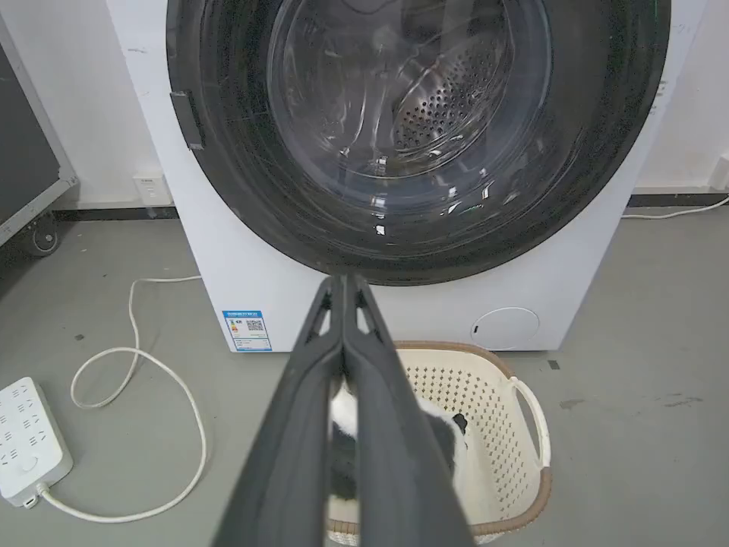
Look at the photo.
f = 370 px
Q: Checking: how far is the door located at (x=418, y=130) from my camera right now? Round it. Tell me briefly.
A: Seen from the camera, the door located at (x=418, y=130) lies at a depth of 47 cm.
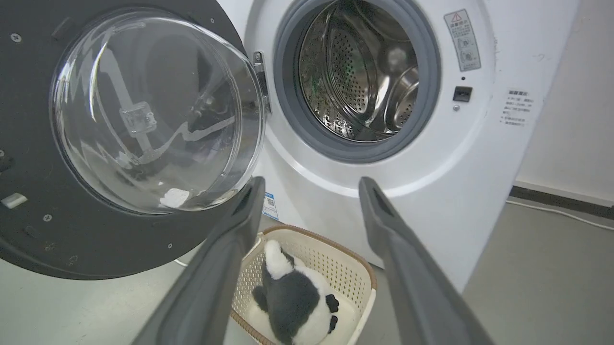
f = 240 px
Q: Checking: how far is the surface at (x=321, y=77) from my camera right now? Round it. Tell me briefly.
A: Seen from the camera, the surface at (x=321, y=77) lies at a depth of 70 cm.
